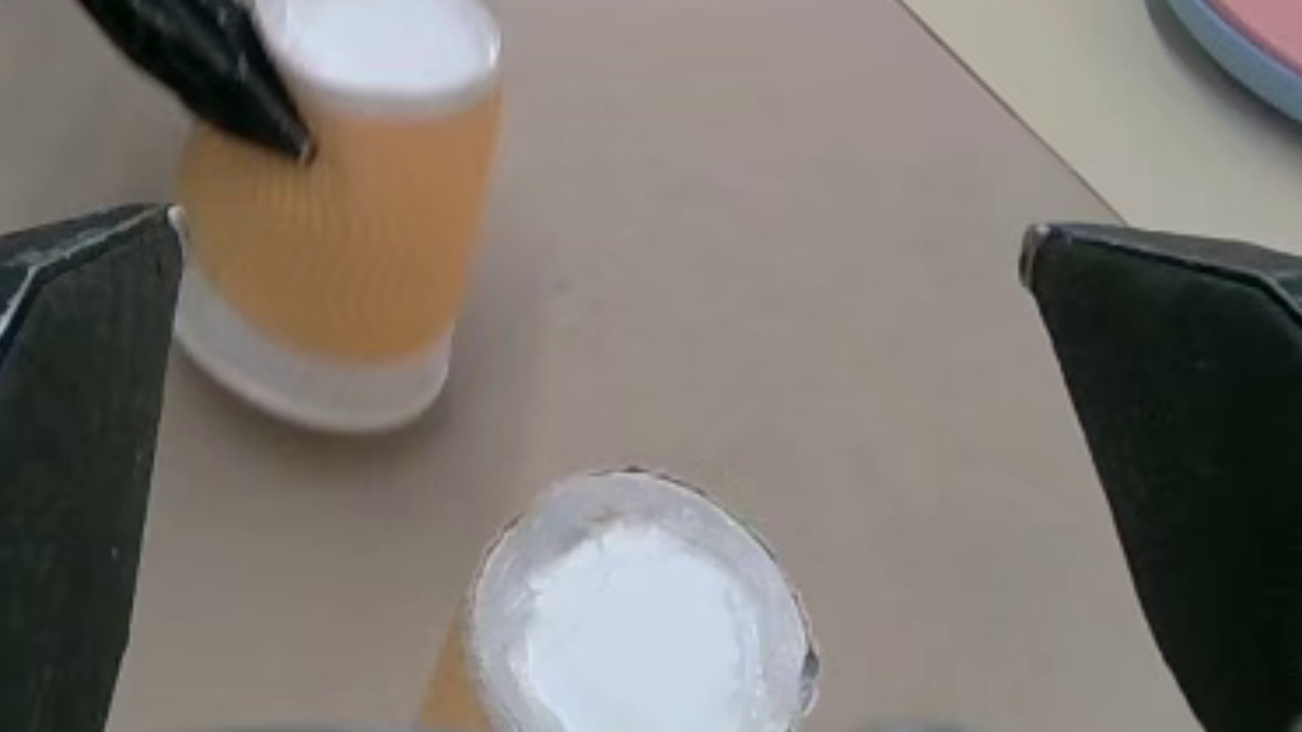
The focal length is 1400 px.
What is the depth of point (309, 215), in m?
0.277
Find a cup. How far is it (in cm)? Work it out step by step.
Location: (327, 278)
Edges: (189, 147), (479, 212)
Span in the image = √((479 - 189)² + (212 - 147)²) = 297 px
True span ≈ 6.2 cm
Distance = focal length × true span / span in the image = 1400 × 6.2 / 297 = 29.2 cm
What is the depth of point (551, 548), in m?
0.205
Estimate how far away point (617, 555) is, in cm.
20.5
